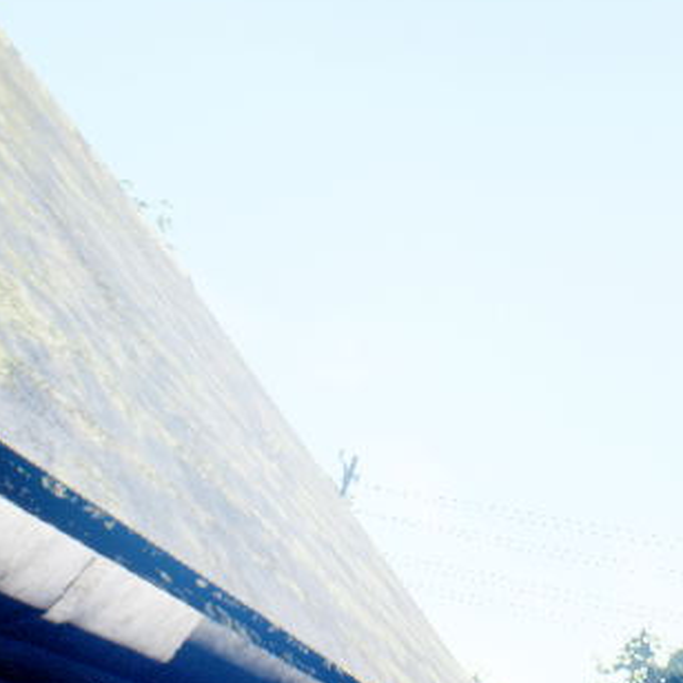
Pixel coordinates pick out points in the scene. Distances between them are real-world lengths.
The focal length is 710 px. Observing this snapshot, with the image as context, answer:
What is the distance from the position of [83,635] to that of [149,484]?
585 mm

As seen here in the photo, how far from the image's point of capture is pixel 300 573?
2.78 meters

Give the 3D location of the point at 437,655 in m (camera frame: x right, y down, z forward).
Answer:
(0.94, 2.93, 6.66)

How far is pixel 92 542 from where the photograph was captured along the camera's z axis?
1.40 metres

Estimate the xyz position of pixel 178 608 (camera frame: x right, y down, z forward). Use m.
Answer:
(-0.26, 0.45, 1.27)

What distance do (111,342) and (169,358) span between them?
964mm

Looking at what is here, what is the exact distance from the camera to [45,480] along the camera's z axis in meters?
1.25

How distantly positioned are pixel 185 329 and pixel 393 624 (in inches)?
94.5

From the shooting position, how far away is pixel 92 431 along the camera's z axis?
1594 mm

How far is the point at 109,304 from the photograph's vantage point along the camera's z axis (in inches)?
112

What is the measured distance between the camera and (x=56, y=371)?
165 cm

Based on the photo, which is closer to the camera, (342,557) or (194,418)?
(194,418)

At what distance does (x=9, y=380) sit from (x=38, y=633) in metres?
0.46

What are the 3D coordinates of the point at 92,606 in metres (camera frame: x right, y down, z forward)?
(-0.36, 0.39, 1.12)

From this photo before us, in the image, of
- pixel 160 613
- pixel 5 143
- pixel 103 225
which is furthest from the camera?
pixel 103 225

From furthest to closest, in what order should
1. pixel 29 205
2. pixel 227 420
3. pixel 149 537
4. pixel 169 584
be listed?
pixel 227 420 → pixel 29 205 → pixel 169 584 → pixel 149 537

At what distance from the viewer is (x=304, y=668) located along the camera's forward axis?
2213 millimetres

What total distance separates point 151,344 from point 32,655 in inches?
66.1

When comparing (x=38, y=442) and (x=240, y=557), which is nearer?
(x=38, y=442)

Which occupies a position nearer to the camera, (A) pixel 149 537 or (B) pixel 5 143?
(A) pixel 149 537

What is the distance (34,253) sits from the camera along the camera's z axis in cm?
222

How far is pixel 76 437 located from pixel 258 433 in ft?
11.1

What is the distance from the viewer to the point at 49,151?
4443 mm
